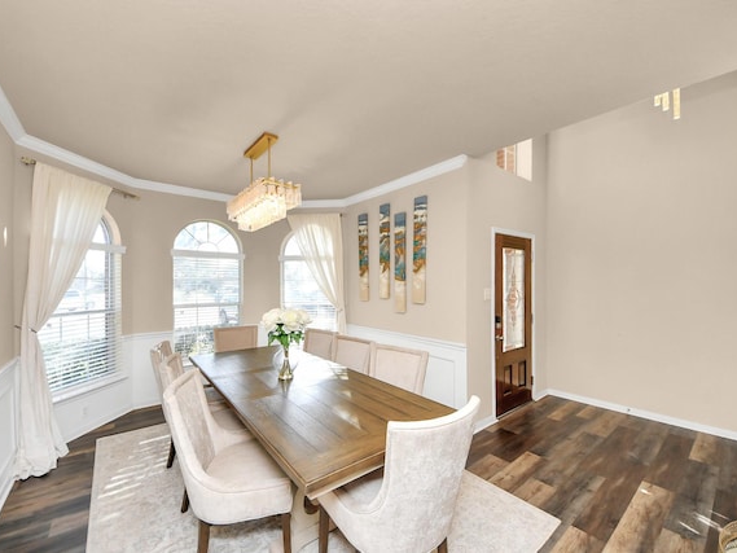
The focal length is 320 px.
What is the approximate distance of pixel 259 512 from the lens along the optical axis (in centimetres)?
153

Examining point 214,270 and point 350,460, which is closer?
point 350,460

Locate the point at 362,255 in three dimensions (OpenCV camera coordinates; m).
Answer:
(-0.10, -0.29, 4.44)

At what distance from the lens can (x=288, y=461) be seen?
51.6 inches

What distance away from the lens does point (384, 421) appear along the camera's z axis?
1.68 metres

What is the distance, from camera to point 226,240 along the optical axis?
4.41 m

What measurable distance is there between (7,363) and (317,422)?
101 inches

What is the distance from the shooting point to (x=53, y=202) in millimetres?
2742

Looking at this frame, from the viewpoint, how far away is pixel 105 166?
3.25 m

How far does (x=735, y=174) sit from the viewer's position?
3084 mm

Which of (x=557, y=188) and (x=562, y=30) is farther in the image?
(x=557, y=188)

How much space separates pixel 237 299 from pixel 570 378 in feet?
14.7

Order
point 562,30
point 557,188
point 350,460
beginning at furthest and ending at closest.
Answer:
point 557,188
point 562,30
point 350,460

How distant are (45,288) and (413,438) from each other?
336 centimetres

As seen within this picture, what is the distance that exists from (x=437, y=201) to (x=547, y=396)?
2884mm

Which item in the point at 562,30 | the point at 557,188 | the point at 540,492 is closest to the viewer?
the point at 562,30

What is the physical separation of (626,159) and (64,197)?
5.76m

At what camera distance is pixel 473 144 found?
2.91m

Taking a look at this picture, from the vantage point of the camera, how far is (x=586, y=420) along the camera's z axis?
3464 millimetres

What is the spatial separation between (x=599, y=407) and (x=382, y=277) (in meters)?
2.93

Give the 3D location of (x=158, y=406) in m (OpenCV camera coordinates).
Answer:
(-2.52, 1.55, 3.77)

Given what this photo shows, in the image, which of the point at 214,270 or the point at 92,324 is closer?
the point at 92,324

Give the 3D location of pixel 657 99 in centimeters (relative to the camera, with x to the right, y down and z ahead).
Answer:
(248, -153, 285)
